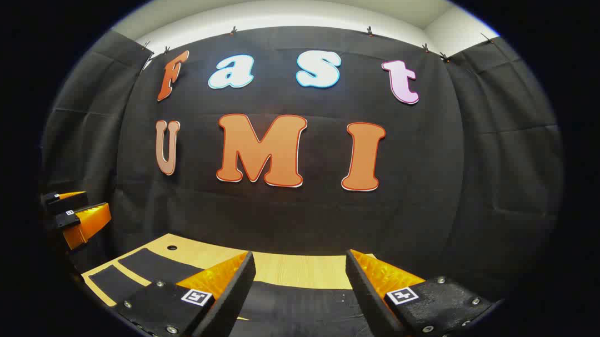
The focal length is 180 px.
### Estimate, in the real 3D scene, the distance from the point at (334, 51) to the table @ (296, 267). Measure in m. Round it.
It comes to 1.10 m.

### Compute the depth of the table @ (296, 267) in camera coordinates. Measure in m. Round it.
0.63 m.

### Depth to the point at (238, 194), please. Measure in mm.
The depth is 717 mm.

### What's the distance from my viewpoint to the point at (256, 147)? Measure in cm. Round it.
Somewhere near 68 cm.

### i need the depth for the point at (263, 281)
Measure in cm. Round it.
It's 51 cm away.

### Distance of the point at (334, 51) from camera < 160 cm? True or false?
true

